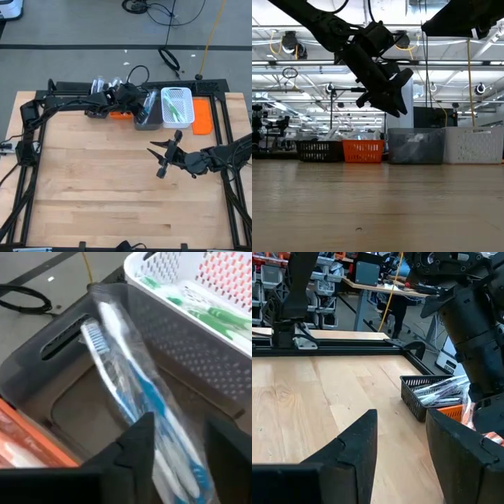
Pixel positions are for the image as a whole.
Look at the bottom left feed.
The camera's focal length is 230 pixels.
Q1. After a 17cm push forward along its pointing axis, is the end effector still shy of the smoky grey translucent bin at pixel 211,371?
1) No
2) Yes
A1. 1

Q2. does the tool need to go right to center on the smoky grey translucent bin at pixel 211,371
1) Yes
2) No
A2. 1

